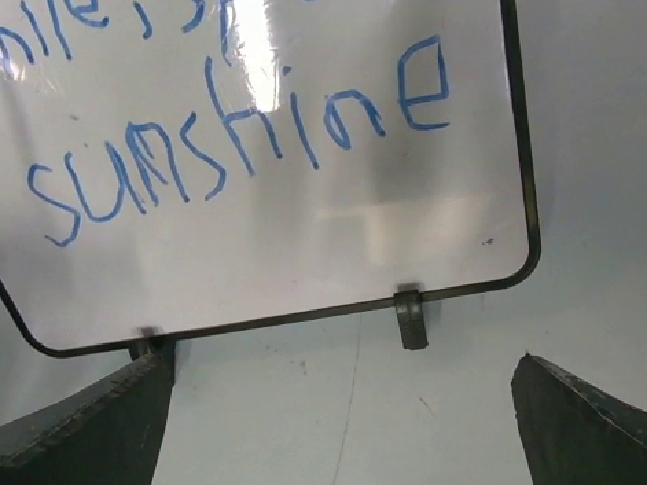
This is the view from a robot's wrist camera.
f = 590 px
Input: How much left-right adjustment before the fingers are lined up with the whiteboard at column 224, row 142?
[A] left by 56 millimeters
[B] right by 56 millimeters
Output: A
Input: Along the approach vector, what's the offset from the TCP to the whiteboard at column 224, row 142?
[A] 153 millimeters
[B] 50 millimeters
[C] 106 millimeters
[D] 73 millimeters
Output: A
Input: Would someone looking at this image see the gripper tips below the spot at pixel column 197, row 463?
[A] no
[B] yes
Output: A
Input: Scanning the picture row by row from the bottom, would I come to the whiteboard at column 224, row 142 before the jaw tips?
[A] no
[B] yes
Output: A
